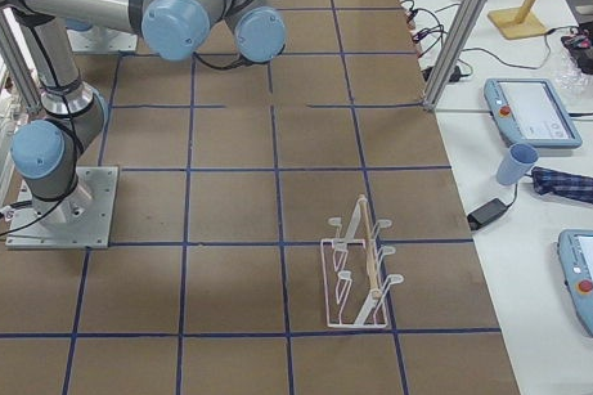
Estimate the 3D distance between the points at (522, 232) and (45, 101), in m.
1.254
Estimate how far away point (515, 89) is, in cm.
152.3
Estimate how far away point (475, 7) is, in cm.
113.7
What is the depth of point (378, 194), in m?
1.251
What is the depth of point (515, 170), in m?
1.299
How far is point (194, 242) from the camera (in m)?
1.182
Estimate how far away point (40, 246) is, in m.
1.176
